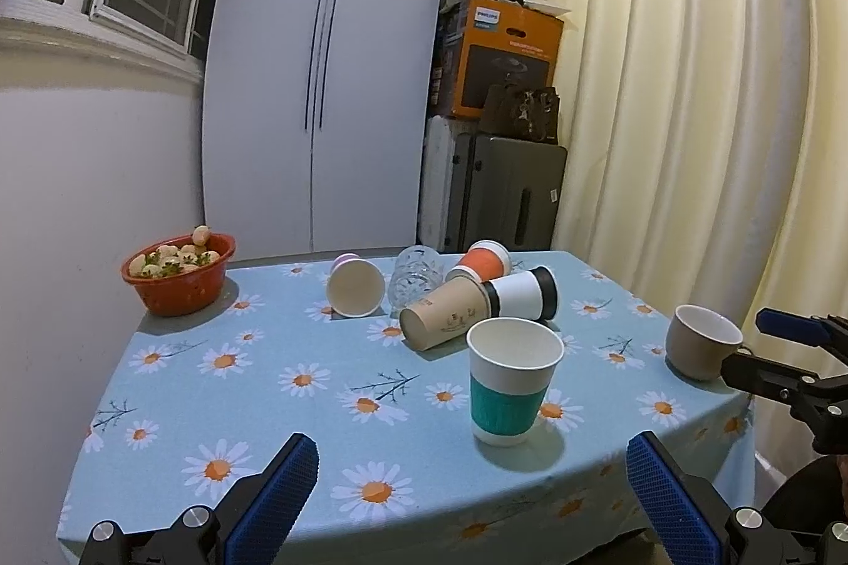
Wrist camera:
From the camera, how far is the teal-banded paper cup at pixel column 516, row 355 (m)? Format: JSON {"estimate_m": 0.327}
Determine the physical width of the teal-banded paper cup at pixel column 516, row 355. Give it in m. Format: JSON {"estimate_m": 0.061}
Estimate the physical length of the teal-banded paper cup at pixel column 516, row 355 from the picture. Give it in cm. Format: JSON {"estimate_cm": 10.4}
